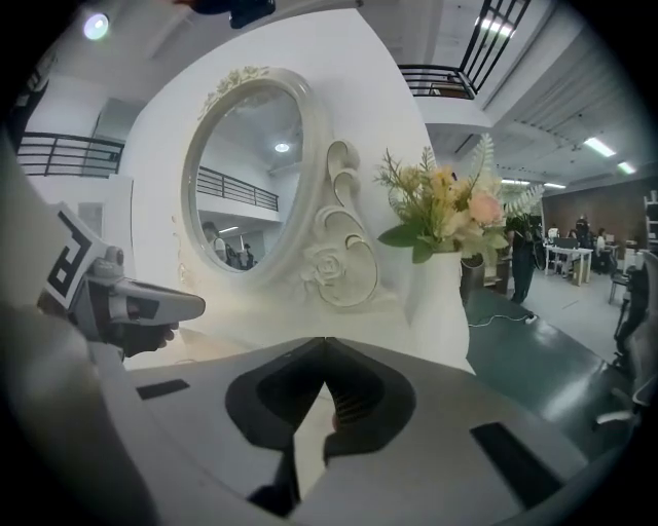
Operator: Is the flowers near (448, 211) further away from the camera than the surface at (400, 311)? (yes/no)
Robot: no
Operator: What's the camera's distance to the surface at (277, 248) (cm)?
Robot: That's 29cm.
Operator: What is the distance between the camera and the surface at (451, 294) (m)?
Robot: Around 0.18m.
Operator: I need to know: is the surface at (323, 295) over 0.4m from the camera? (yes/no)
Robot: no
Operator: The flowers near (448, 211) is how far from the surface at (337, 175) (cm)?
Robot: roughly 18cm
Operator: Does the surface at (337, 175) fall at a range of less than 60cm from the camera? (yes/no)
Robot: yes
